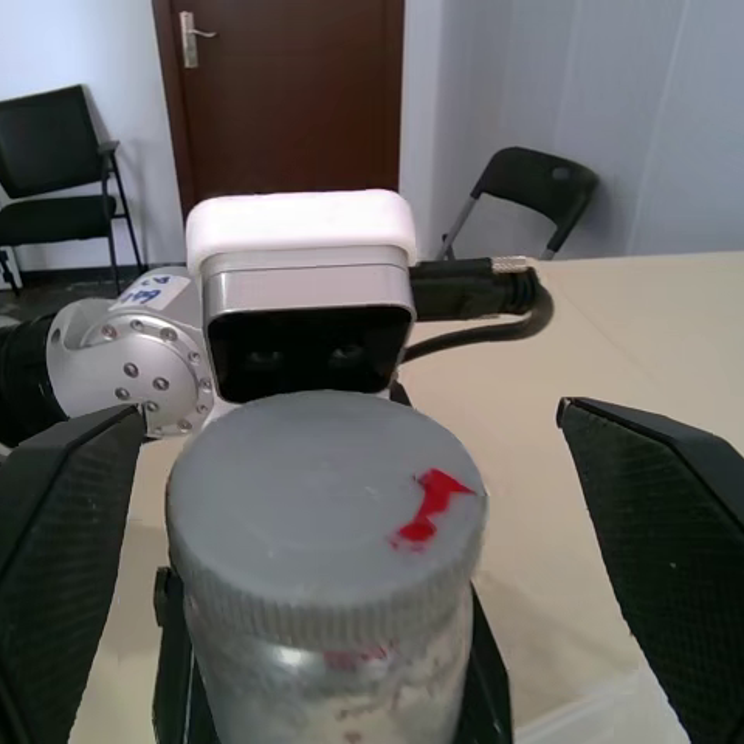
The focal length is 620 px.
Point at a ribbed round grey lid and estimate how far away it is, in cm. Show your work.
Pixel: (327, 512)
Endpoints: (168, 520), (484, 520)
Size in the image = 484 - 168 = 316 px
Real size ≈ 4.2 cm
Depth = focal length × real size / size in the image = 620 × 4.2 / 316 = 8.2 cm
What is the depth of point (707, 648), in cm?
6.7
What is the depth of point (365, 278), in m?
0.112
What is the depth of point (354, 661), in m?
0.071
